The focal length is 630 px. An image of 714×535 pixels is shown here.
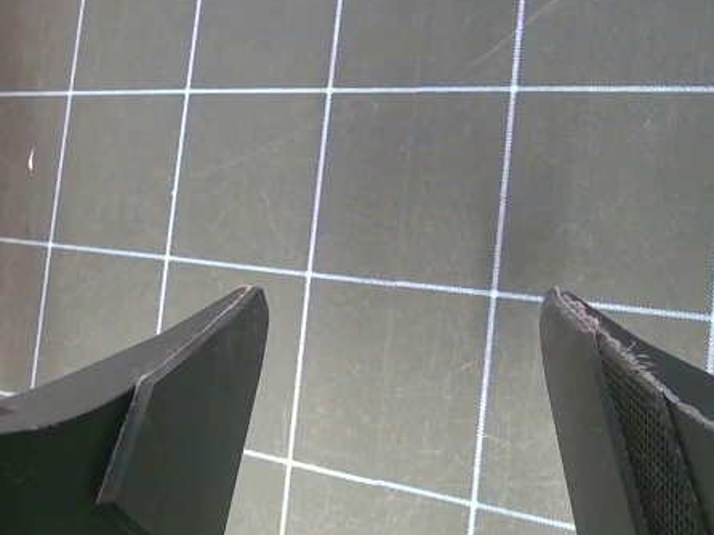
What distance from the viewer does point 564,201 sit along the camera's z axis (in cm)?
30.6

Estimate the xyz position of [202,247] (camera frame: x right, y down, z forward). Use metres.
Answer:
(-0.096, -0.013, 0.401)

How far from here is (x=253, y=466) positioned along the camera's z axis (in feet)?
1.245

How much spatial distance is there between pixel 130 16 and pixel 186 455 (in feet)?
1.341

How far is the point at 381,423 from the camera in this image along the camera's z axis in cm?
34.6

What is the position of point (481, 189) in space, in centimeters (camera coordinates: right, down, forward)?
(6.6, -4.1, 32.5)

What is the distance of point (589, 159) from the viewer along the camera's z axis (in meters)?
0.301

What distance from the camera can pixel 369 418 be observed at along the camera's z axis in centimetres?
34.9

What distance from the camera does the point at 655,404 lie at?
0.082m

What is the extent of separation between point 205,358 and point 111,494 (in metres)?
0.032

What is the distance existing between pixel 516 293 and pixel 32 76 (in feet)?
1.271

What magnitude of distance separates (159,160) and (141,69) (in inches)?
2.61

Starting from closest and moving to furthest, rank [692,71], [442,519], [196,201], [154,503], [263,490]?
[154,503]
[692,71]
[442,519]
[263,490]
[196,201]

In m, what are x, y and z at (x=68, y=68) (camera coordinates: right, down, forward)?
(-0.206, -0.143, 0.457)

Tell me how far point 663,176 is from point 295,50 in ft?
0.732

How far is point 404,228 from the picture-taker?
34.3cm

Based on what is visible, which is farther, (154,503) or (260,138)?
(260,138)

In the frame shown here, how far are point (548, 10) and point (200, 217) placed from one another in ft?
0.785

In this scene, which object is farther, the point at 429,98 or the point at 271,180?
the point at 271,180

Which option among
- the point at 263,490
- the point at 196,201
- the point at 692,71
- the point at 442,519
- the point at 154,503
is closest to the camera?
the point at 154,503

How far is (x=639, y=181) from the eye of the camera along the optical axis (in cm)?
29.0

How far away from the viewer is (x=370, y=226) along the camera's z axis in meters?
0.351

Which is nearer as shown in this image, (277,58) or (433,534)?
(433,534)
